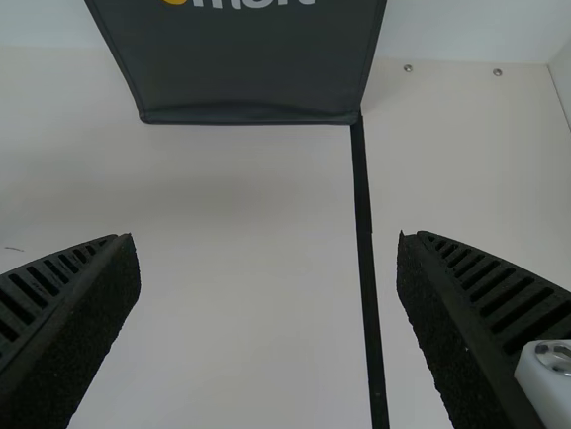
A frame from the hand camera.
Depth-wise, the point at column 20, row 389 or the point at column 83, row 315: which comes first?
The point at column 20, row 389.
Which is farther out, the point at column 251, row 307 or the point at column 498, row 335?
The point at column 251, row 307.
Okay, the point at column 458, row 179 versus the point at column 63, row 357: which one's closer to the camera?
The point at column 63, row 357.
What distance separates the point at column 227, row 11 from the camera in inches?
Approx. 14.5 inches.
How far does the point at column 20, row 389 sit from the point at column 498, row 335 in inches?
Approx. 3.3 inches.
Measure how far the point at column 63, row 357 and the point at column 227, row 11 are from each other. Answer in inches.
Approx. 14.4 inches.
